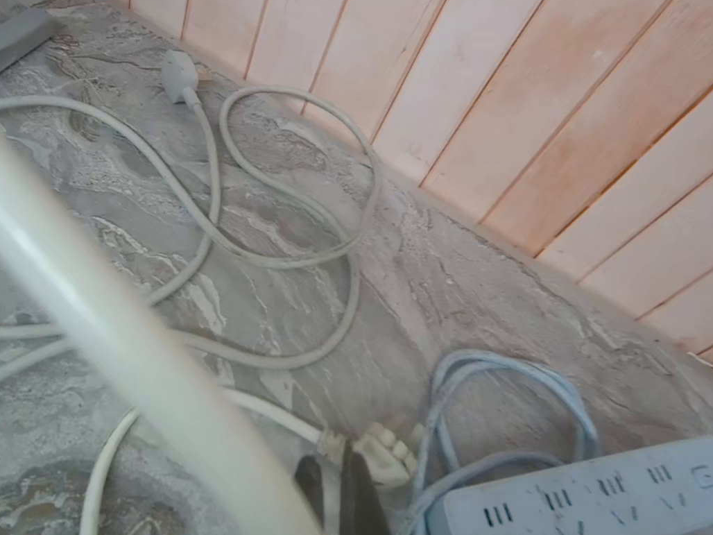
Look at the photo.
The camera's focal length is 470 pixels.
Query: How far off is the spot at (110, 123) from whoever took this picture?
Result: roughly 0.340 m
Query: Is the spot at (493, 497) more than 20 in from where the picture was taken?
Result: nope
